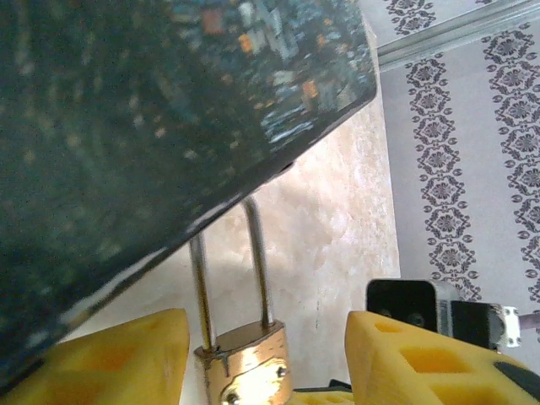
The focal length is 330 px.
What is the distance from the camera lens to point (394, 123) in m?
0.666

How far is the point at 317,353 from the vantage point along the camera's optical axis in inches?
10.20

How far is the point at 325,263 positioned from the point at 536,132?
486 millimetres

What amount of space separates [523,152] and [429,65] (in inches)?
9.43

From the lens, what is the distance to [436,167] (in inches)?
23.92

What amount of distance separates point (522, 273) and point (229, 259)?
53.6 cm

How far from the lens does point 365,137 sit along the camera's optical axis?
1.548 feet

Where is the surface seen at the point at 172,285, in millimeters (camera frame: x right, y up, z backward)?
(-42, -37, -151)

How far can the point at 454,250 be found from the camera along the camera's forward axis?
566mm

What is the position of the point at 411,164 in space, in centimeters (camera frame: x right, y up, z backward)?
(28.1, 7.9, -63.3)

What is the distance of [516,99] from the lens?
0.558 m

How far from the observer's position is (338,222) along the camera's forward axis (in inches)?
13.22

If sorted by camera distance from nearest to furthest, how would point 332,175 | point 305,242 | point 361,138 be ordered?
1. point 305,242
2. point 332,175
3. point 361,138

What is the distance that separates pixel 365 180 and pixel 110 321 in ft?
1.234

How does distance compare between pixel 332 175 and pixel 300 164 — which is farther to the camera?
pixel 332 175

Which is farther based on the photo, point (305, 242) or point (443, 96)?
point (443, 96)

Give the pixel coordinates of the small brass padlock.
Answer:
[245,367]

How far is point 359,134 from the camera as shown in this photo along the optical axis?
44.9 cm
